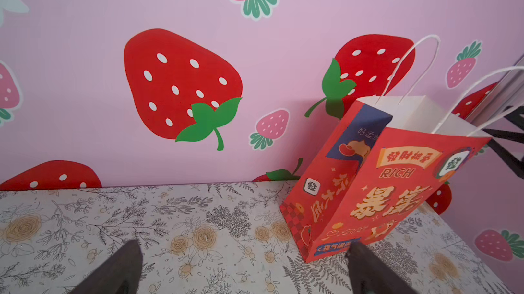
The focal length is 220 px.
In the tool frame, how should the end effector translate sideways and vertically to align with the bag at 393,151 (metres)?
0.171 metres right, 0.056 metres down
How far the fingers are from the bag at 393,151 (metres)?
0.239 metres
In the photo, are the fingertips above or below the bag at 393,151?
below
